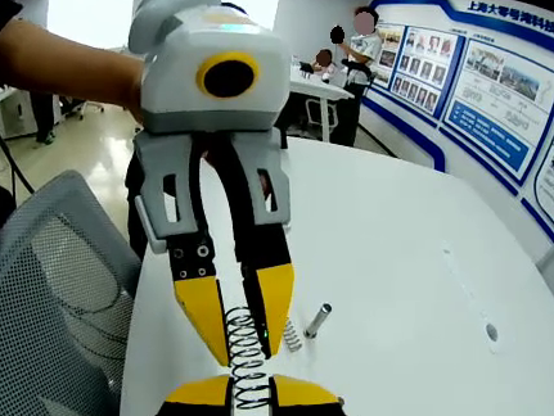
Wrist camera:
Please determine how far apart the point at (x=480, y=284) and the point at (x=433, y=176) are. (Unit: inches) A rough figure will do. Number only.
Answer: 22
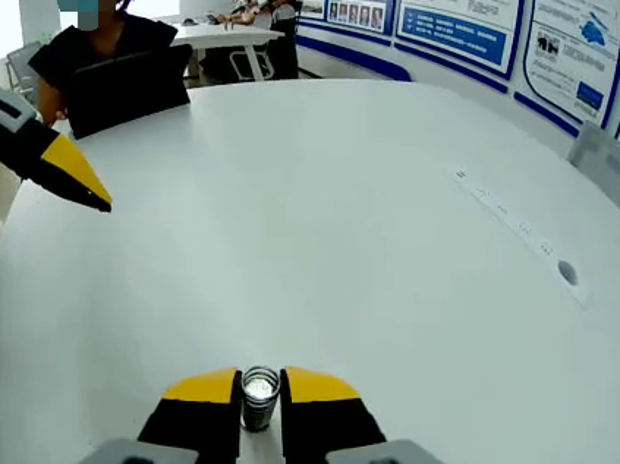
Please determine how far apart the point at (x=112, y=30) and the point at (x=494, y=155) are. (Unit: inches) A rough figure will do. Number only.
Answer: 36
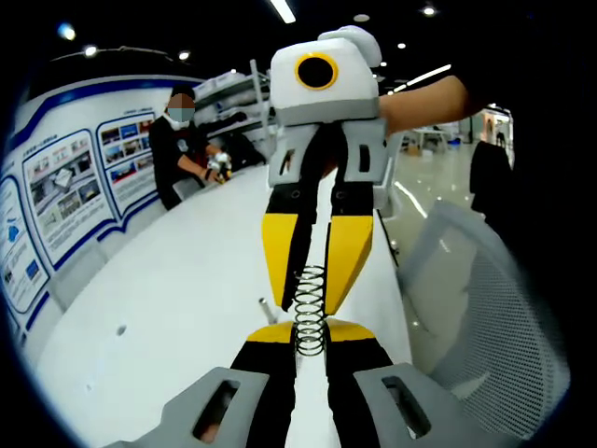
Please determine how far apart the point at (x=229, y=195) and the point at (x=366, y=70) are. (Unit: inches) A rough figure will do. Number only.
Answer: 41
